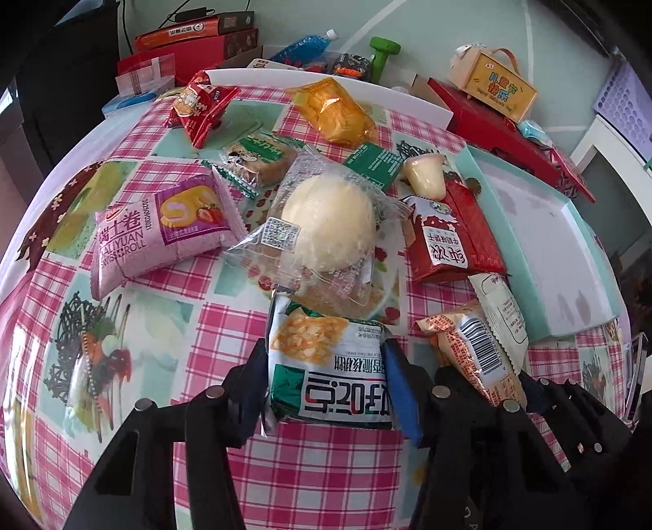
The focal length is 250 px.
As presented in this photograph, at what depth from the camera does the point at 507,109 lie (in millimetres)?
393

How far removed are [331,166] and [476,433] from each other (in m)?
0.149

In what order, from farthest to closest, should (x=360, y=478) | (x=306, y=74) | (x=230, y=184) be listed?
(x=306, y=74)
(x=230, y=184)
(x=360, y=478)

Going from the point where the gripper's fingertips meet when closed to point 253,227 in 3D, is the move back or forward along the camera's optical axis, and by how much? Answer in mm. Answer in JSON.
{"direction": "forward", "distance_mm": 33}

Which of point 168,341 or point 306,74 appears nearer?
point 168,341

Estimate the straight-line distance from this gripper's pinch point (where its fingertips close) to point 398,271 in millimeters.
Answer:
75

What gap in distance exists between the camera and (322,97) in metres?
0.197

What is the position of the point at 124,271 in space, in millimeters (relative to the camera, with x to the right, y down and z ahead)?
(-109, -5, 105)

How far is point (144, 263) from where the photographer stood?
11.2 cm

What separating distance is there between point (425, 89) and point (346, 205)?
0.521 m

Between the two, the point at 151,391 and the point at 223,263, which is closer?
the point at 151,391

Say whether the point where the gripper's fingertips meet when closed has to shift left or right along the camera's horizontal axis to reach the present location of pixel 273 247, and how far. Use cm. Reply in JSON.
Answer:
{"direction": "left", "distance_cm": 2.7}

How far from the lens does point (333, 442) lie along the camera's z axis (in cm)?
11.0

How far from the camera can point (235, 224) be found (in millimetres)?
142

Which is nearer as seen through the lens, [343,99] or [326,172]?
[326,172]

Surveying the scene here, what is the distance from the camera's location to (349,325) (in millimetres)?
113

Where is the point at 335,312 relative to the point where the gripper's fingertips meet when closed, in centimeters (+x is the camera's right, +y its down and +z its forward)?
(0.7, -1.6, 1.4)

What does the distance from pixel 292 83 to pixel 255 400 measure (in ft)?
1.296

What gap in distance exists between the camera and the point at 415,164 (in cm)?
19.0

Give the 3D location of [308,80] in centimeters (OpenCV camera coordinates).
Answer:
(-2.4, -29.5, 28.2)

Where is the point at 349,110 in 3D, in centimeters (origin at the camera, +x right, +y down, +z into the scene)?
(2.2, -15.7, 19.3)

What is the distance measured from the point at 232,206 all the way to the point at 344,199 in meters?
0.071

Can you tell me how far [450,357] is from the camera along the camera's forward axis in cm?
12.2

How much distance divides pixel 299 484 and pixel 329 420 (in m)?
0.052

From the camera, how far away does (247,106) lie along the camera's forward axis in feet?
0.757

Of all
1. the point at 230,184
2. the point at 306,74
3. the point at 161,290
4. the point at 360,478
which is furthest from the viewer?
the point at 306,74

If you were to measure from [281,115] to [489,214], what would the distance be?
244 mm
